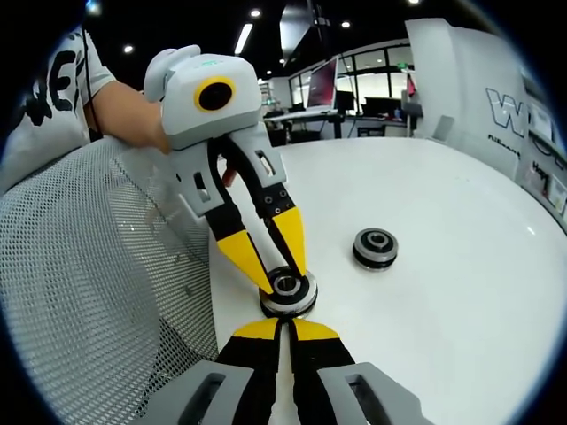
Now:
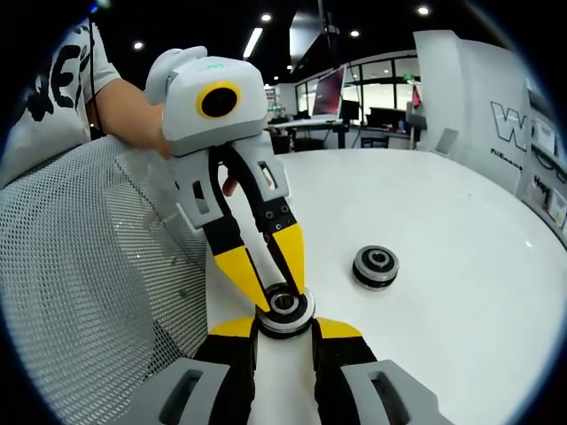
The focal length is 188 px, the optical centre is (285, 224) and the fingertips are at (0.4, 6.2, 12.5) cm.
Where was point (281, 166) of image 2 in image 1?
[278, 155]
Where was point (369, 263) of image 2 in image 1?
[369, 244]
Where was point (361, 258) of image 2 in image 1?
[360, 240]
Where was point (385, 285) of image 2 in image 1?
[386, 266]
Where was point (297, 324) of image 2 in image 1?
[299, 305]
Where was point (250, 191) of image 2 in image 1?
[249, 179]
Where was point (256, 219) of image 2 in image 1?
[256, 206]
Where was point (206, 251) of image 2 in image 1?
[209, 240]
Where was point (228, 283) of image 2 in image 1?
[231, 267]
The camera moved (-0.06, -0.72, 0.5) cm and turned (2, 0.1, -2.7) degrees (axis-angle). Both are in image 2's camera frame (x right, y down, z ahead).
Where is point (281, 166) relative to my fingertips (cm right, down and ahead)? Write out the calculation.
Match in image 1: (278, 155)
Lens distortion: small
With the camera's turn undone = (278, 155) rotated by (-2, -0.1, 2.7) degrees = (281, 162)
Shift in y = 162 - 166 = -4 px, too small to triangulate
Estimated depth ≈ 13.5 cm
Right of the camera = (x - centre x) * depth / focal length = (281 - 285) * 13.5 / 188 = -0.3 cm
Down from the camera = (y - centre y) * depth / focal length = (166 - 224) * 13.5 / 188 = -4.2 cm
Offset = (right, down, depth) - fingertips = (-0.3, -4.2, 13.5) - (0.4, 6.2, 12.5) = (-0.7, -10.4, 1.0) cm
If I closed now, would that point be between the fingertips? no
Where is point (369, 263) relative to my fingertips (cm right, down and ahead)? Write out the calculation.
Match in image 1: (369, 244)
Lens distortion: small
With the camera's turn undone = (369, 244) rotated by (-2, -0.1, 2.7) degrees = (368, 255)
Shift in y = 255 - 263 = -8 px, too small to triangulate
Estimated depth ≈ 14.6 cm
Right of the camera ≈ 7.2 cm
Down from the camera ≈ 3.3 cm
Offset = (right, down, depth) - fingertips = (7.2, 3.3, 14.6) - (0.4, 6.2, 12.5) = (6.8, -2.9, 2.1) cm
If I closed now, would that point be between the fingertips? no
